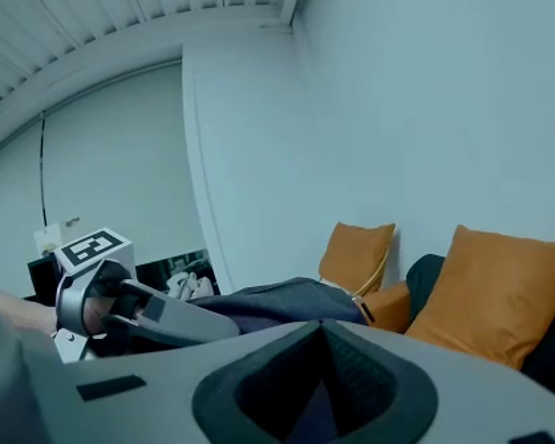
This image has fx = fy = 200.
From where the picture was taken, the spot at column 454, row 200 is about 1.8 ft away.
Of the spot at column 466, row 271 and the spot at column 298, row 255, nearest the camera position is the spot at column 466, row 271.
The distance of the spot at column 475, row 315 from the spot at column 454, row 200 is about 1.4 ft.
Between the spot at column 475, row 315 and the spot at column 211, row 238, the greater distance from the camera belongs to the spot at column 211, row 238.
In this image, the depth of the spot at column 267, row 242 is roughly 5.1 ft.
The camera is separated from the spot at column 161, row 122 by 5.4 ft.
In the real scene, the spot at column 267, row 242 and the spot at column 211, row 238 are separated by 1.4 ft, point to point.
